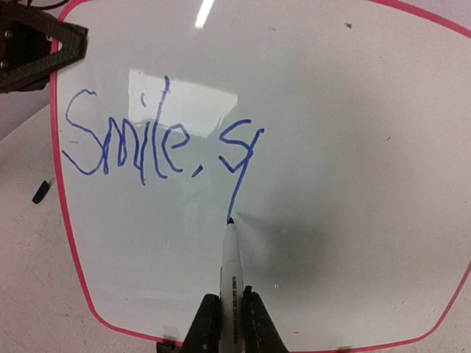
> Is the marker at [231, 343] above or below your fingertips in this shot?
below
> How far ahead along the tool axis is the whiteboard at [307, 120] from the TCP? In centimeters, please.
6.8
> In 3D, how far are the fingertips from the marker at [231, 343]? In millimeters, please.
25
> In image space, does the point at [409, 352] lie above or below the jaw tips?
below
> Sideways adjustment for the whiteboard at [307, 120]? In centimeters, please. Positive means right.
4.0
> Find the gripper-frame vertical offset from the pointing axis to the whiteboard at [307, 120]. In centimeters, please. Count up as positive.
5.7
